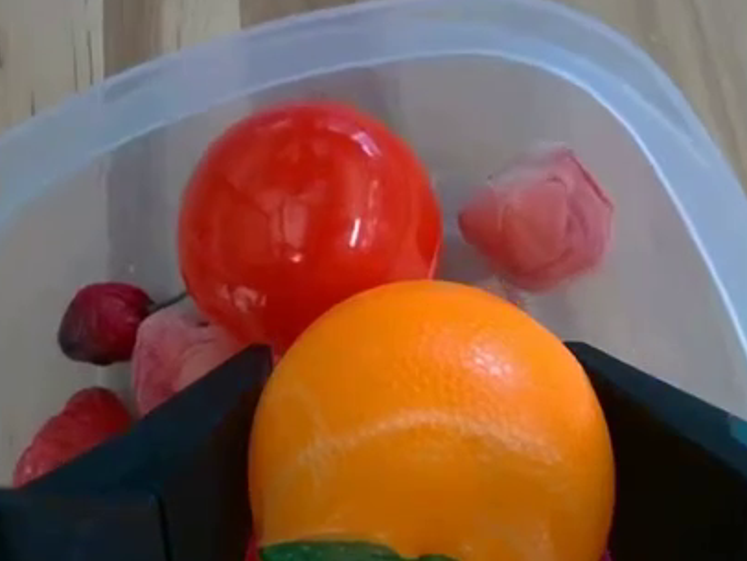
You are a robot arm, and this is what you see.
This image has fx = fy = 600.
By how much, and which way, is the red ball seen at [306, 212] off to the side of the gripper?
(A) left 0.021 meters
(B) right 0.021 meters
A
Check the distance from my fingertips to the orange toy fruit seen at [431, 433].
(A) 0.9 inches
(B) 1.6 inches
B
